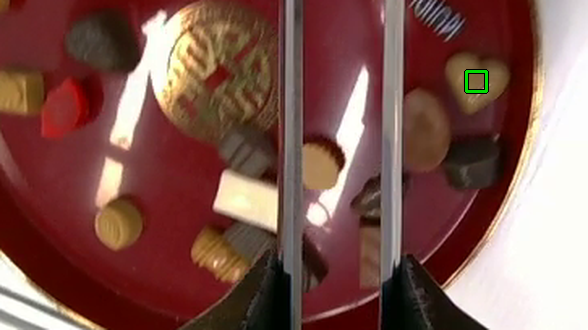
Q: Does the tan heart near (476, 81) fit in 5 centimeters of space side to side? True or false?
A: True.
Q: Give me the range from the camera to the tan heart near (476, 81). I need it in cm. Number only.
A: 28.9
